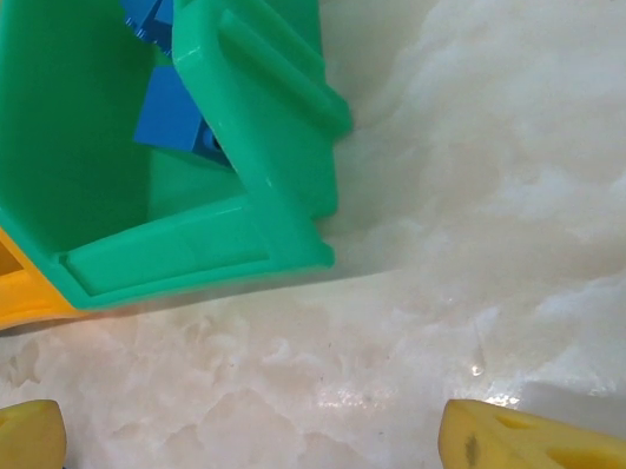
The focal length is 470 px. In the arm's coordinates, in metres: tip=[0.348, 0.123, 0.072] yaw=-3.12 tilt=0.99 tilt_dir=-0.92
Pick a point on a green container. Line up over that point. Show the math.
Green container: at (114, 156)
Going straight down, the gripper lands at: (388, 411)
Error right in the image ≈ -0.111 m
Error up in the image ≈ 0.111 m
Image right, in the arm's axes = (cos(yaw), sin(yaw)) = (cos(-3.12), sin(-3.12)) = (-1.000, -0.022)
Image up, in the arm's axes = (-sin(yaw), cos(yaw)) = (0.022, -1.000)
Move = error right × image right + error up × image up = -0.111 × (-1.000, -0.022) + 0.111 × (0.022, -1.000) = (0.113, -0.109) m
New position = tip + move = (0.348, 0.123) + (0.113, -0.109) = (0.461, 0.014) m
Distance to move = √(0.113² + (-0.109)²) = 0.157 m
Lined up before the move (within 0.02 m)? 0.157 ≥ 0.02, so no
